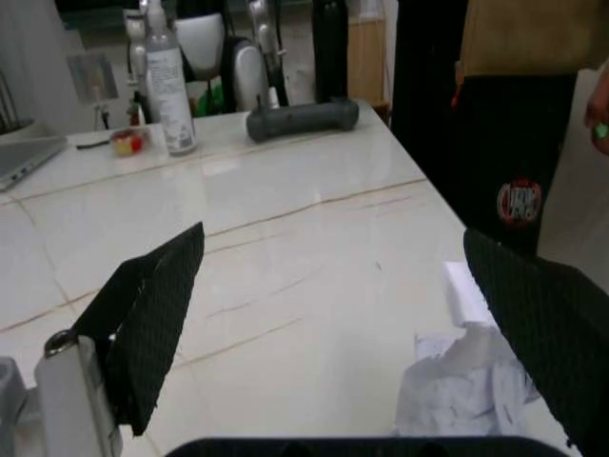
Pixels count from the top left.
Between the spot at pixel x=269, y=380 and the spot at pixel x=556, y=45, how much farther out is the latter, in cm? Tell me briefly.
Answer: Estimated 22.2 cm.
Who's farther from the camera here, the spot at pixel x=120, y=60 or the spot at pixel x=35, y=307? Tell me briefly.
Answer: Looks like the spot at pixel x=120, y=60.
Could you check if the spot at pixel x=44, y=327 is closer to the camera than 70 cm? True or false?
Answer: true
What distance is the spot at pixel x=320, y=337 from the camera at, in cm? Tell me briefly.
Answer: Somewhere near 25.6 cm.
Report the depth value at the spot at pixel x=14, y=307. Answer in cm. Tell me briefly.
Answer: About 31.3 cm.
